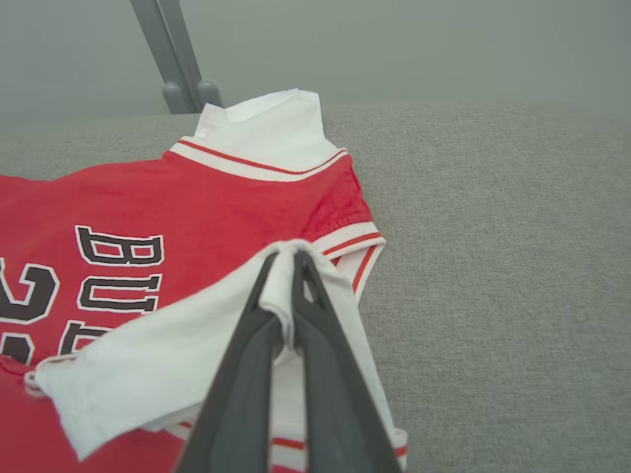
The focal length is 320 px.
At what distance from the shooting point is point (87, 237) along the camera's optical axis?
21.5cm

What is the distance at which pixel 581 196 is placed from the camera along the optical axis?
0.873ft

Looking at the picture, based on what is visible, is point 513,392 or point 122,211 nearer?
point 513,392

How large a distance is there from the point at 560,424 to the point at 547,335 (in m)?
0.047

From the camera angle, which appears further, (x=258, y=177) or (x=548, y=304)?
(x=258, y=177)

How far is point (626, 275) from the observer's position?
0.748 feet

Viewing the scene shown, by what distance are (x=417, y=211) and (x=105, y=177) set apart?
24.4 centimetres

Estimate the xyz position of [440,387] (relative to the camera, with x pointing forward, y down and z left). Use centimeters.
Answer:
(18.3, 8.2, -6.7)

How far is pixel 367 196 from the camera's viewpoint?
0.258 metres

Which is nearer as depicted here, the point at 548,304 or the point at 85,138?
the point at 548,304

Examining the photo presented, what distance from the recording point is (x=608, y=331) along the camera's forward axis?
0.205 meters

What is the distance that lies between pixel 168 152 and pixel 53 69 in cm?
52.7

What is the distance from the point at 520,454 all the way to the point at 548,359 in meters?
0.055

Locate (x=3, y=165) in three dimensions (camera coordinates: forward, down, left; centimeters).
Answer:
(27.9, -7.1, 30.8)

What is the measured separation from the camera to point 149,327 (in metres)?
0.126

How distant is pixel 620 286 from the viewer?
0.731 ft

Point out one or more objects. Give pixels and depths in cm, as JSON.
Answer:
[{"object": "white sleeve", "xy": [164, 367], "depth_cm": 12.1}]

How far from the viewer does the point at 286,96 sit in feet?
0.980
